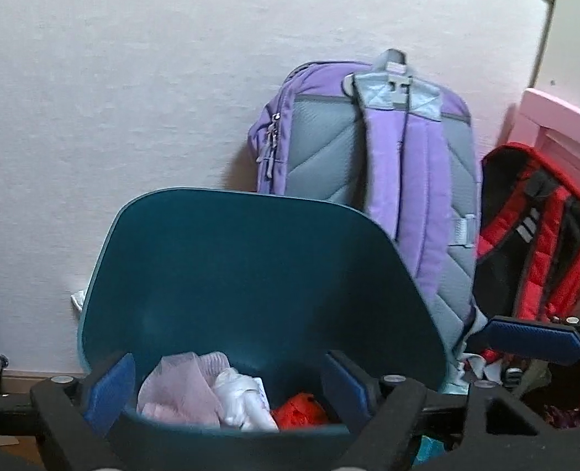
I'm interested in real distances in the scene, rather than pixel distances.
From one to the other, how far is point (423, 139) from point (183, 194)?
326mm

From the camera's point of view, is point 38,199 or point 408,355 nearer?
point 408,355

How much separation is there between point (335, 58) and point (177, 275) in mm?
379

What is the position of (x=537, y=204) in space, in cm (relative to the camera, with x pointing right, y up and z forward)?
(39.6, 5.4, 57.3)

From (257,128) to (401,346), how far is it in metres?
0.328

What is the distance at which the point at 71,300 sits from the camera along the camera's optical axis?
25.79 inches

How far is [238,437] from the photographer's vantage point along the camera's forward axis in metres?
0.170

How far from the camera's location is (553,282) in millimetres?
539

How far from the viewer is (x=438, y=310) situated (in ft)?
1.848

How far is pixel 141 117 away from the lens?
527 mm

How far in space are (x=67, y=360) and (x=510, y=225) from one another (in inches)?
35.07

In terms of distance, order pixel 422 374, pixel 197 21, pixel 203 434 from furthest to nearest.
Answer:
pixel 197 21
pixel 422 374
pixel 203 434

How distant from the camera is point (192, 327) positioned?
41.0 cm

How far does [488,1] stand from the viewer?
1.777 feet

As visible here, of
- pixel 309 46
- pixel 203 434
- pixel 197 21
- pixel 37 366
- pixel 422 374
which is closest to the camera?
pixel 203 434

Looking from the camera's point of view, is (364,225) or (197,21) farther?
(197,21)

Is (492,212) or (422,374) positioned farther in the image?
(492,212)

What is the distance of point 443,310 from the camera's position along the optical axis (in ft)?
1.860

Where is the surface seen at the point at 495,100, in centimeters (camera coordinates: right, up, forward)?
(37.5, 24.1, 65.2)

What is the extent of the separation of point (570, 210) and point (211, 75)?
551 millimetres

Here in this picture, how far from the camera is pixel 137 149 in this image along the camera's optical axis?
0.552 meters

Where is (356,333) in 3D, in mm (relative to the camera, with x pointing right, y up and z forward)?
(62, -88, 371)

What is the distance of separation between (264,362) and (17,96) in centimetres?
47.8
